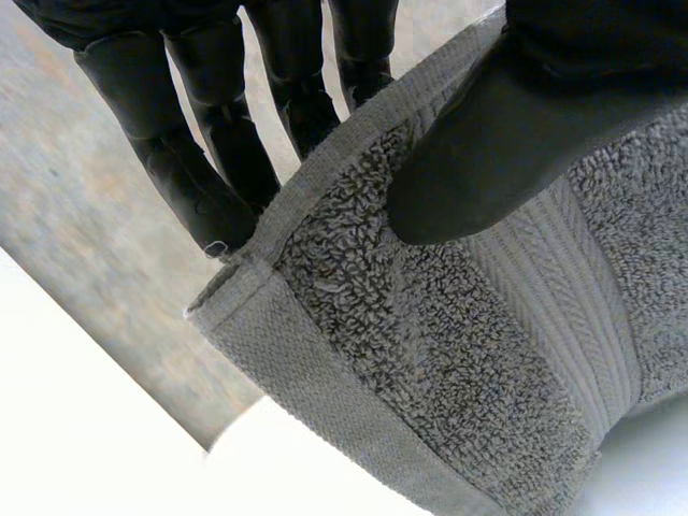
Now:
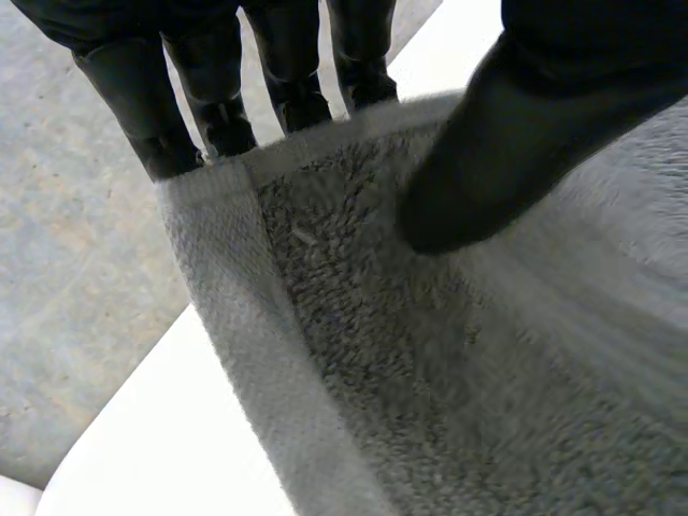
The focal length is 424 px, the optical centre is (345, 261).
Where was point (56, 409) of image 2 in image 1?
[226, 396]
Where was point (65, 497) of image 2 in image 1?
[234, 458]
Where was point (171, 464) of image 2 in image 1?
[331, 452]
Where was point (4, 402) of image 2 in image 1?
[198, 383]
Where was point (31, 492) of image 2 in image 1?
[202, 450]
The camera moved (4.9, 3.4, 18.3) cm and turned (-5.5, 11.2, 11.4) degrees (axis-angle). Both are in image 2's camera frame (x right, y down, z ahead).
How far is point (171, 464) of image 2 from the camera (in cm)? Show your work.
Match in image 1: (331, 452)
Lens distortion: small
Corrected for the turn = (331, 452) rotated by (5.5, -11.2, -11.4) degrees = (283, 415)
Parallax in x = 283 - 171 = 112 px
Pixels from centre = 283 - 345 = -62 px
Depth = (focal length * move right - pixels from centre * move ahead) / parallax = (424 * 4.9 - (-62) * 18.3) / 112 = (2077.6 - (-1134.6)) / 112 = 3212.2 / 112 = 28.7 cm
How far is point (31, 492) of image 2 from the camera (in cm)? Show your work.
Match in image 1: (202, 450)
Lens distortion: small
Corrected for the turn = (202, 450) rotated by (5.5, -11.2, -11.4) degrees = (150, 449)
Parallax in x = 150 - 31 = 119 px
Pixels from centre = 150 - 345 = -195 px
Depth = (focal length * move right - pixels from centre * move ahead) / parallax = (424 * 4.9 - (-195) * 18.3) / 119 = (2077.6 - (-3568.5)) / 119 = 5646.1 / 119 = 47.4 cm
